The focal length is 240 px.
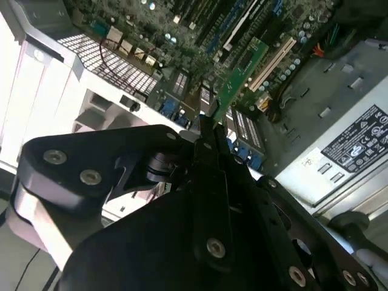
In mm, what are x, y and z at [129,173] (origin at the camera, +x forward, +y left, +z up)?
(102, 27, -13)

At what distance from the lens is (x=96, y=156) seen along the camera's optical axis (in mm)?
83

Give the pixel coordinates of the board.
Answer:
[239,76]

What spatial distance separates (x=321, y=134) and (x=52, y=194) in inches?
9.49

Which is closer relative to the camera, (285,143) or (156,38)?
(285,143)

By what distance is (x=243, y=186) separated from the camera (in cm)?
10.4

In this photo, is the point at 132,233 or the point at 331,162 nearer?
the point at 132,233

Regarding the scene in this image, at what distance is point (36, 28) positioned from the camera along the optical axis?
21.5 cm

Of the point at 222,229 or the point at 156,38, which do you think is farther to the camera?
the point at 156,38

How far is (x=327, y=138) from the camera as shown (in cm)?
23.8

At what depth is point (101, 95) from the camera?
226 millimetres

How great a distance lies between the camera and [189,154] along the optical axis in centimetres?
12.5

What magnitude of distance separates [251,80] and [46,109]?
0.360 meters

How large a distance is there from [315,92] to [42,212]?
0.981 feet

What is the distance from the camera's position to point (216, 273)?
0.213ft

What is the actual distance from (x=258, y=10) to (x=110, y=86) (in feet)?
0.564

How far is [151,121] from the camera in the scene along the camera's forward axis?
0.775ft

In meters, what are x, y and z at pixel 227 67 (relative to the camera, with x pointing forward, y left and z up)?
(0.351, -0.050, 0.111)
